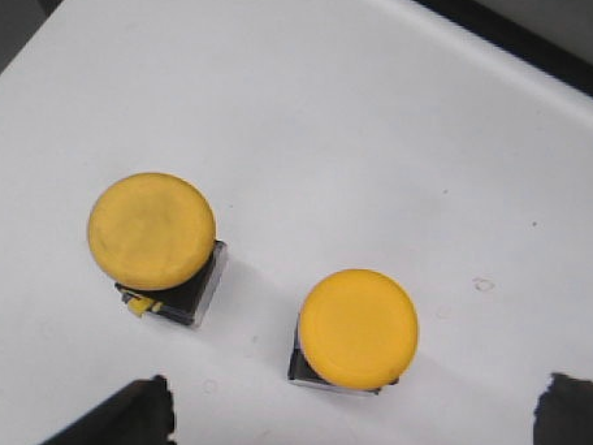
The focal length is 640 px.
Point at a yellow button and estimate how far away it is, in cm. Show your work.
Pixel: (359, 322)
Endpoints: (351, 388), (365, 269)
Size in pixels = √((365 − 351)² + (388 − 269)²) = 120 px
Actual size ≈ 3.8 cm
Distance = focal length × actual size / size in pixels = 640 × 3.8 / 120 = 20.3 cm
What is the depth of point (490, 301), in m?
0.290
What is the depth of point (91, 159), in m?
0.281
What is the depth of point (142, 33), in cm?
30.2
